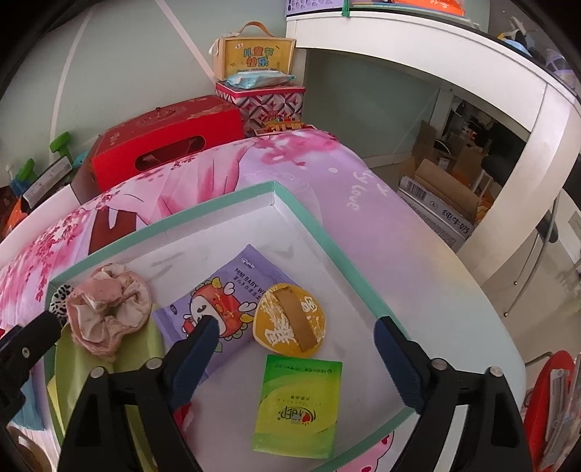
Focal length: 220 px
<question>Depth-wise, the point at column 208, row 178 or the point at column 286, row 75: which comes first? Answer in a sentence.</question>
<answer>The point at column 208, row 178 is closer to the camera.</answer>
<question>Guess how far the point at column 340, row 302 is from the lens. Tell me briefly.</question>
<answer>Close to 0.171 metres.</answer>
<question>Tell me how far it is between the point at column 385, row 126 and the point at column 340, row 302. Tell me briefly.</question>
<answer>Roughly 1.186 metres.</answer>
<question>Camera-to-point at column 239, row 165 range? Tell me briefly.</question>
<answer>About 0.288 metres from the camera.</answer>
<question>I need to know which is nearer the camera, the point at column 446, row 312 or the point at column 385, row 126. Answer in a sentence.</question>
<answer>The point at column 446, row 312 is closer to the camera.</answer>
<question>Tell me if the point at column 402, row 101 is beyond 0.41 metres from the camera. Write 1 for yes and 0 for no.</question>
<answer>1</answer>
